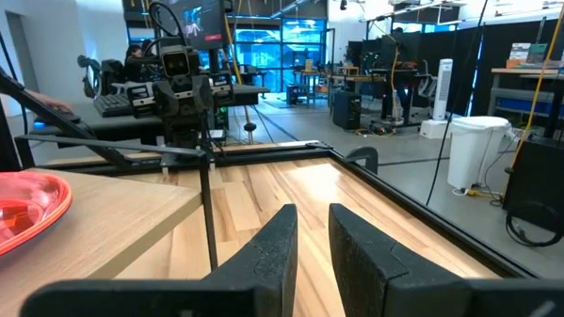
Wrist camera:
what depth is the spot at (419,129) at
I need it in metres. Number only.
5.14
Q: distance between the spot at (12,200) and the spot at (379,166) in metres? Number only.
3.44
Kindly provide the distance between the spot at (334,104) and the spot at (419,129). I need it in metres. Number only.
1.50
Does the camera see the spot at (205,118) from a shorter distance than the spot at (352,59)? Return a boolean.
True
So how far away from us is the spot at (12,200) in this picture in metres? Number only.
0.22
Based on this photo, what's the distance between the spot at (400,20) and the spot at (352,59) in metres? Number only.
1.08
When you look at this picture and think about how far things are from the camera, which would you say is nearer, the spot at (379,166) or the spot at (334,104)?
spot at (379,166)
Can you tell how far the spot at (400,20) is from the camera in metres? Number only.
5.37
